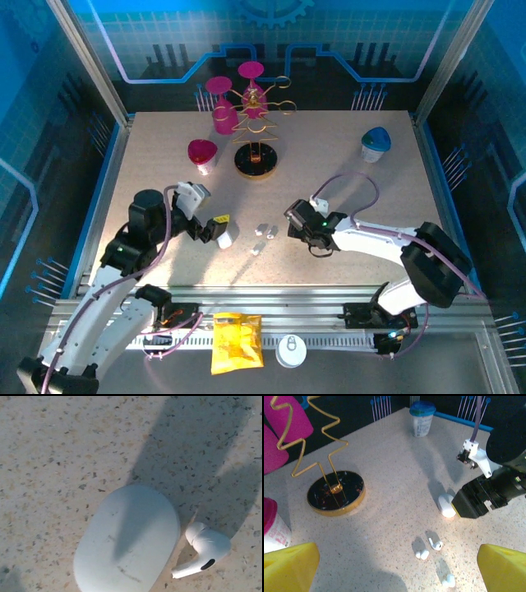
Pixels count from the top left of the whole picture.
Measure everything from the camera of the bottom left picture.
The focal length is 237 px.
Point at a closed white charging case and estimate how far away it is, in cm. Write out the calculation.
Location: (125, 545)
Opposite edges: (88, 526), (162, 569)
Apparent size = √((162 - 88)² + (569 - 526)²) = 86 px
True size ≈ 4.0 cm
Depth = focal length × true size / apparent size = 237 × 4.0 / 86 = 11.0 cm
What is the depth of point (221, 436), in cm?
12.3
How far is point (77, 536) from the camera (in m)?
0.136
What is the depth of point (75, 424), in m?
0.138
